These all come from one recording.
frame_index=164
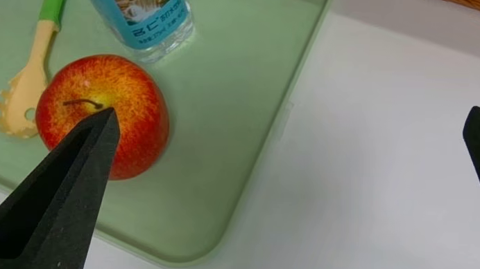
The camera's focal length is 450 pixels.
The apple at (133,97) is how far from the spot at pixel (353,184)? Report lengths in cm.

15.5

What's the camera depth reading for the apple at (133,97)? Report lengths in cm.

26.8

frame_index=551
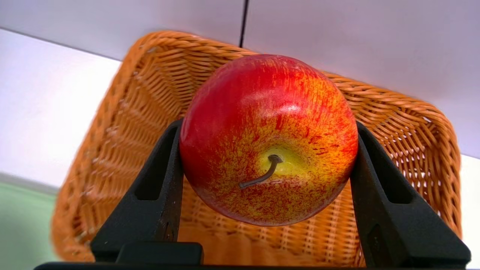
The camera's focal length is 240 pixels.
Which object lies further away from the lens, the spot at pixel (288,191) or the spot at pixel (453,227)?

spot at pixel (453,227)

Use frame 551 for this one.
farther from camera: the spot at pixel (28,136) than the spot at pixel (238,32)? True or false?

True

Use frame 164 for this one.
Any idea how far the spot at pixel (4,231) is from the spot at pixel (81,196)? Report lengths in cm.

1.7

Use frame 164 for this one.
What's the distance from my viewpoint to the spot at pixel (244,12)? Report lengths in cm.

35.9

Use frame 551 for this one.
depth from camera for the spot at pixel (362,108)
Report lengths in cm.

22.9

